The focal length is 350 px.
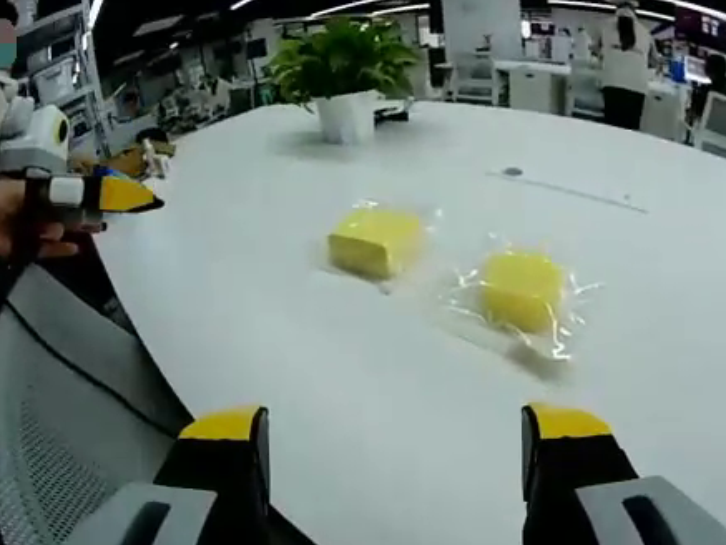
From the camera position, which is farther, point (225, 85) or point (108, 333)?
point (225, 85)

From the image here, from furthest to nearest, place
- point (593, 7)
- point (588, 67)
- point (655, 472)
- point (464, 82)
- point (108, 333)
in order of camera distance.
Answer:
1. point (593, 7)
2. point (464, 82)
3. point (588, 67)
4. point (108, 333)
5. point (655, 472)

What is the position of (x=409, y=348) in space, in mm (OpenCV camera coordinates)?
(41, 67, 305)

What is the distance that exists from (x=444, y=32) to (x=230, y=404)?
5.71 meters

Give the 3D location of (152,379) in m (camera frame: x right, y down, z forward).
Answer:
(-0.230, 0.117, 0.318)

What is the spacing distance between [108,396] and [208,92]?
5871mm

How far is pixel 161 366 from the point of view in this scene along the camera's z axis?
0.33 metres

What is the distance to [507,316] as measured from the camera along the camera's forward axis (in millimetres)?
296

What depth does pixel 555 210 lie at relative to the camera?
0.45 meters

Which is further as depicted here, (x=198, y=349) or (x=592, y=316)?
(x=198, y=349)

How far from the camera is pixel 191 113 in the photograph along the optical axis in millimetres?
4860

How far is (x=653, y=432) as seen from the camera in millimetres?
177

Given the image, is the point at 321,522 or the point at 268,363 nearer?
the point at 321,522

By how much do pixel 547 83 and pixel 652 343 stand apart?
122.71 inches

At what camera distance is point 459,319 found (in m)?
0.32

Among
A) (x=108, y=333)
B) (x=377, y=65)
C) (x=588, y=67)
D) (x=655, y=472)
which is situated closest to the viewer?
(x=655, y=472)

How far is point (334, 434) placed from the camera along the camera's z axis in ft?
0.81

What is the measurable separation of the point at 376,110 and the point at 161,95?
5.55 metres

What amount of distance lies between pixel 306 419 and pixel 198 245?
15.23 inches

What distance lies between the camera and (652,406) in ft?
0.64

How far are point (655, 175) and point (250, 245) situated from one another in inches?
30.93

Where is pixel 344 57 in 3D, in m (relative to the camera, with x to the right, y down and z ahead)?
(-0.052, -0.494, 0.701)

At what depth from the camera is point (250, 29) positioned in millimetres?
4745
